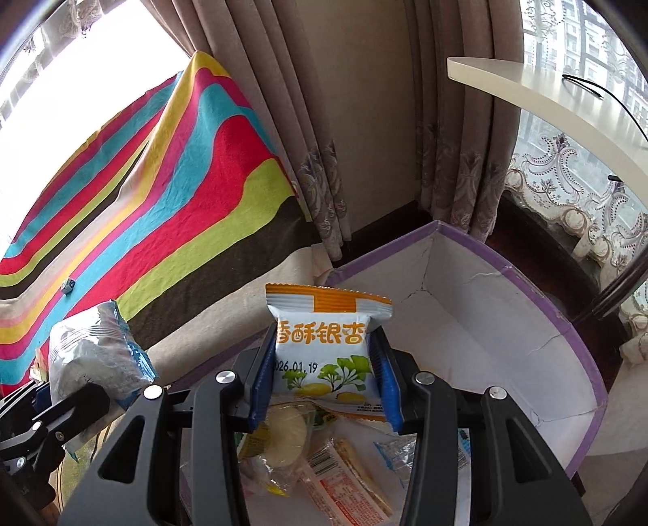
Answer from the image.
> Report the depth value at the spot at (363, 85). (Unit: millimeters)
484 mm
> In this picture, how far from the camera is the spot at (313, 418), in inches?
7.9 in
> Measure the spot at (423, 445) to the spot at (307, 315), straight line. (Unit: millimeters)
69 mm
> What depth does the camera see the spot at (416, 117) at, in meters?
0.626 m
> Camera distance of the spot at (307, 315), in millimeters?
104 mm
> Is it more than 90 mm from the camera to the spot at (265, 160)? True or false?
true
